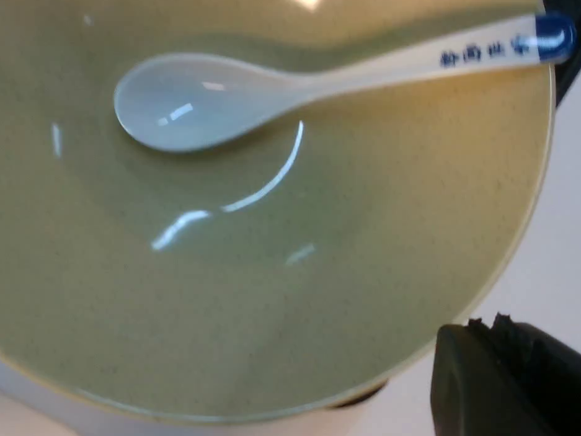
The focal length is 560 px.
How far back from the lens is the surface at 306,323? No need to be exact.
21 cm
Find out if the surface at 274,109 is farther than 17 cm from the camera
Yes
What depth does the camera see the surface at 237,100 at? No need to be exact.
24 cm
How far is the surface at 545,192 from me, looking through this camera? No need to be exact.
30 cm
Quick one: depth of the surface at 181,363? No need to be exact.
19 cm
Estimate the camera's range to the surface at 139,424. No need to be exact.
26 cm
